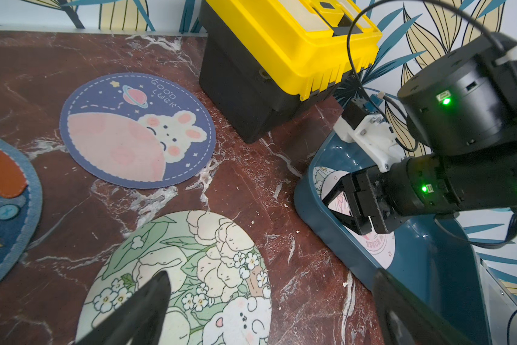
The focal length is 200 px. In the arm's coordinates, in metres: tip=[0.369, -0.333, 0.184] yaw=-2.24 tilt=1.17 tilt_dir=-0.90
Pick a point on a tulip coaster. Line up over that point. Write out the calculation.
Tulip coaster: at (191, 243)
Going straight down, the gripper lands at: (195, 303)
Gap right in the picture ~ -0.017 m
Gap up in the picture ~ 0.053 m
Picture right, in the arm's axes = (cos(yaw), sin(yaw)) = (cos(-2.24), sin(-2.24)) = (-0.620, -0.784)
Picture up, in the arm's axes = (-sin(yaw), cos(yaw)) = (0.784, -0.620)
Move = gap right * picture right + gap up * picture up = -0.017 * (-0.620, -0.784) + 0.053 * (0.784, -0.620) = (0.052, -0.020) m
New position = tip + move = (0.369, -0.333) + (0.052, -0.020) = (0.421, -0.353) m
Distance to move = sqrt(0.052**2 + (-0.020)**2) = 0.056 m
Lined up before moving (within 0.02 m)? 0.056 >= 0.02, so no
